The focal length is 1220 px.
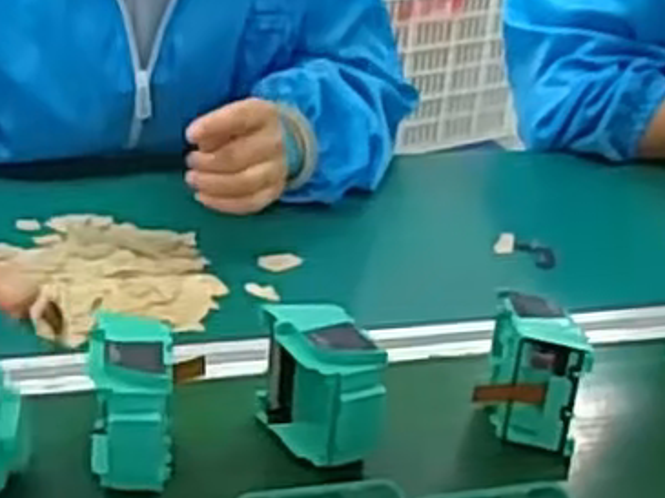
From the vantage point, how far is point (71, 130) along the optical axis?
3.119 ft

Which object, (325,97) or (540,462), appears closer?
(540,462)

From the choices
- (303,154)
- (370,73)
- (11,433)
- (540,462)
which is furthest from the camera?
(370,73)

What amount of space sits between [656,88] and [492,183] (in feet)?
0.569

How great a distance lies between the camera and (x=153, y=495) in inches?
25.15

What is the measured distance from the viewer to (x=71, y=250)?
2.811 feet

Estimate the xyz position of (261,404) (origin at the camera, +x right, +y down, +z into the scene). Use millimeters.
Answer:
(-40, 89, 700)

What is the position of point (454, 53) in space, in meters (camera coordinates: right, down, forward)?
(0.267, -0.424, 2.678)

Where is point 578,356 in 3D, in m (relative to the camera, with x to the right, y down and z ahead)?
(0.136, 0.059, 0.669)

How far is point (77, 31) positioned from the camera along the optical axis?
0.935 m

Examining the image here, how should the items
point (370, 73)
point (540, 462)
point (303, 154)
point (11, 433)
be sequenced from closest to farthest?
point (11, 433)
point (540, 462)
point (303, 154)
point (370, 73)

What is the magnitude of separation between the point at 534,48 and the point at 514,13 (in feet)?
0.134

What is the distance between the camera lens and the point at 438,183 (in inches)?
45.21

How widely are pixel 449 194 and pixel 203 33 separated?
0.292 metres

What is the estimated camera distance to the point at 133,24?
38.18 inches

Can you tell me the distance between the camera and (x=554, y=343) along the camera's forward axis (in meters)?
0.666

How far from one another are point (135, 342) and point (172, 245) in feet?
0.832

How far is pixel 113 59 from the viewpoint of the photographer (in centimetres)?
94.7

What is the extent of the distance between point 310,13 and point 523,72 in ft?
0.819

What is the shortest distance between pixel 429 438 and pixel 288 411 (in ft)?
0.279

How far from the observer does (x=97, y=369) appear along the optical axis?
0.614 metres

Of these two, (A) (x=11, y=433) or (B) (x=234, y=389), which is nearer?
(A) (x=11, y=433)
